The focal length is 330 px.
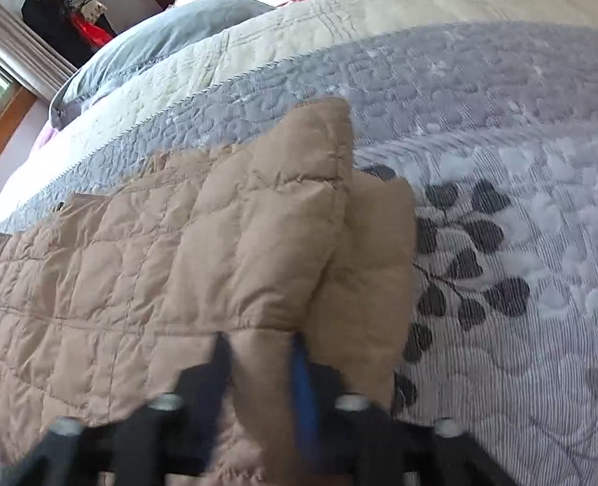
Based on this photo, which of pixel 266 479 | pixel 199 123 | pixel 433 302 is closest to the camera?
pixel 266 479

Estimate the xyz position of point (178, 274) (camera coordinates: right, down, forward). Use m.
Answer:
(-0.061, 0.016, 0.157)

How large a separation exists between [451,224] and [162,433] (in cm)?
16.7

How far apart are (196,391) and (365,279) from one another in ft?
0.272

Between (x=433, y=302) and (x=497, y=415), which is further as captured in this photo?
(x=433, y=302)

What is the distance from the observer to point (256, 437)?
92mm

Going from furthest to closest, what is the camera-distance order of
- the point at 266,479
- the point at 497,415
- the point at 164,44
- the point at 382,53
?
the point at 164,44 > the point at 382,53 > the point at 497,415 > the point at 266,479

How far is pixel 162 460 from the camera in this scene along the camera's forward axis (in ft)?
0.179

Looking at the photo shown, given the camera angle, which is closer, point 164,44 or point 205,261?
point 205,261

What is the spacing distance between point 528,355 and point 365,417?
11.2 centimetres

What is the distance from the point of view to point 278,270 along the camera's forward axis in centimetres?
11.8

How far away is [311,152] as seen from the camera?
0.466 feet

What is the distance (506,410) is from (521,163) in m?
0.142

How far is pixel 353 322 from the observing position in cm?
12.6

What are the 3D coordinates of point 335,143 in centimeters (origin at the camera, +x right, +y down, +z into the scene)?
(1.7, -4.5, 14.3)

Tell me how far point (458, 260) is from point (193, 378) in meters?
0.140

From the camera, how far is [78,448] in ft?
0.162

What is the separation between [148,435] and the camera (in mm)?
58

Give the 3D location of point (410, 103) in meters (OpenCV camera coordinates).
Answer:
(0.084, -0.103, 0.215)

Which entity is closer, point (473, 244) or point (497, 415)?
point (497, 415)

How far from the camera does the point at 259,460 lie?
3.44 inches

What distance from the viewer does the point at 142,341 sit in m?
0.148

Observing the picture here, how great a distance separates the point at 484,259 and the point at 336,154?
9.5 centimetres
